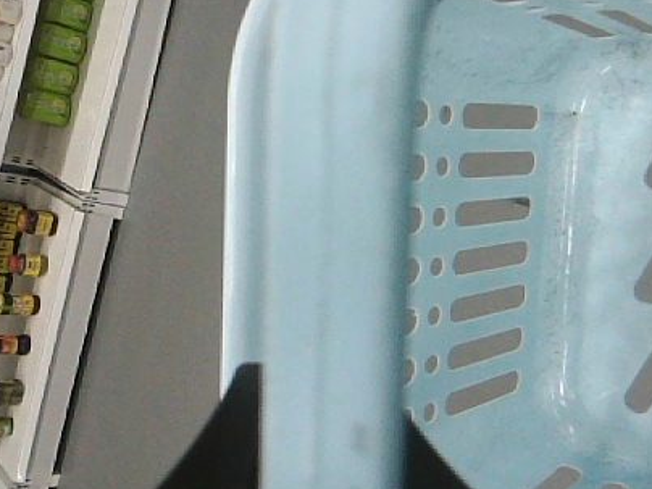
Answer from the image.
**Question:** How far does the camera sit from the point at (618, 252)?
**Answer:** Around 310 millimeters

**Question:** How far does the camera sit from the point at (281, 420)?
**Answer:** Around 85 millimeters

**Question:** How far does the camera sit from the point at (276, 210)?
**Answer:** Around 85 millimeters

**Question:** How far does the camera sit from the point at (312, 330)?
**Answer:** Around 84 millimeters

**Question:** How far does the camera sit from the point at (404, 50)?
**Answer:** Around 83 millimeters

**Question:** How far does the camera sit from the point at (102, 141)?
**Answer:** Around 2329 millimeters

